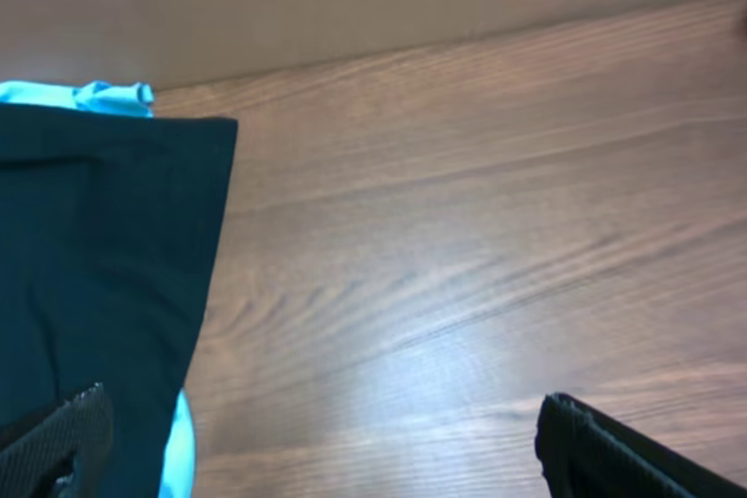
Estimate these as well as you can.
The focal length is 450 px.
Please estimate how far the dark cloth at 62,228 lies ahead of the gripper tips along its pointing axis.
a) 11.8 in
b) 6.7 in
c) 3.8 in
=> a
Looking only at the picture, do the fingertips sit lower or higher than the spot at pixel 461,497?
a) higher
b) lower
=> a
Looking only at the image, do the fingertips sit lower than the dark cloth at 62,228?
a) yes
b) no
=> a
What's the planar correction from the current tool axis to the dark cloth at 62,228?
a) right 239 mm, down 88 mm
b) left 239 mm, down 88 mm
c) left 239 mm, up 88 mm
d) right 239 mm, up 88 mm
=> b
